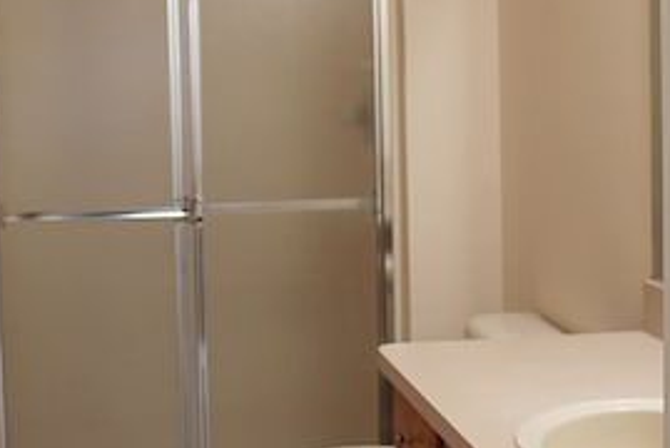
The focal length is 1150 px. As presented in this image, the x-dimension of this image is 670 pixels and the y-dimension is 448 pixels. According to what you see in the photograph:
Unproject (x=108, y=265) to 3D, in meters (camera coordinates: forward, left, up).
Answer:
(3.38, 0.67, -0.12)

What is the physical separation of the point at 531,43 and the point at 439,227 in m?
0.60

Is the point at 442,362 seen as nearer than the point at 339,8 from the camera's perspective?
Yes

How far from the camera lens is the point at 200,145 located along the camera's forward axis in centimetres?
336

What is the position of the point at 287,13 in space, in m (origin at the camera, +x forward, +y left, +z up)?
(3.35, 0.14, 0.62)

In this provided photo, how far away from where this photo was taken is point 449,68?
10.8 ft

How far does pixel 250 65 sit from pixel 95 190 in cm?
59

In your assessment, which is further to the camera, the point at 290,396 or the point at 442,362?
the point at 290,396

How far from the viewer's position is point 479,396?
2.02m

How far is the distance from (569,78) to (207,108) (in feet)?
3.47

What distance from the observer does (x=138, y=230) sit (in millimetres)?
3379

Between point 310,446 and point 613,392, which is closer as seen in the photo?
point 613,392

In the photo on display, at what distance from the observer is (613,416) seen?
193 centimetres

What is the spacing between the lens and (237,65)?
3351 mm

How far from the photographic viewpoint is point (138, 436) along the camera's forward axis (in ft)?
11.4

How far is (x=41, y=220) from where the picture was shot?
3.32 metres

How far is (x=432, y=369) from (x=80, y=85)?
1.57 m

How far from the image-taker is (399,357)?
2288 mm

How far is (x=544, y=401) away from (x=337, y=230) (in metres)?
1.55

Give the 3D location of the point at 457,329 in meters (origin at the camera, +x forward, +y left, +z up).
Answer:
(3.41, -0.34, -0.30)

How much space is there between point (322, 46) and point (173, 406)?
3.85 ft
